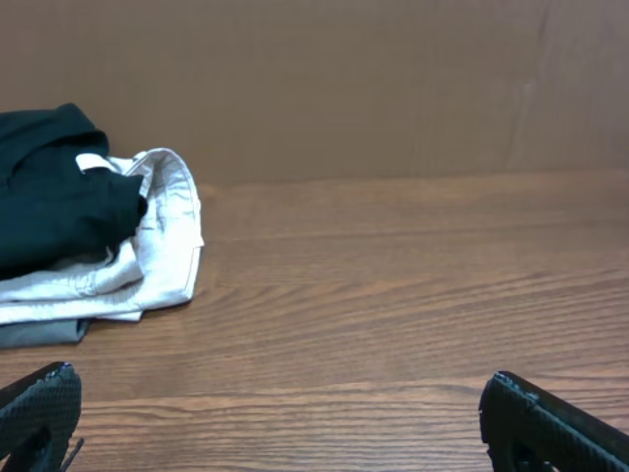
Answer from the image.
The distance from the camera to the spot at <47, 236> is 0.316 m.
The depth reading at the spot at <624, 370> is 0.324 m.
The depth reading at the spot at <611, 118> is 0.627 m.
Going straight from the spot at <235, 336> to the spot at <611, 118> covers 0.612 m.
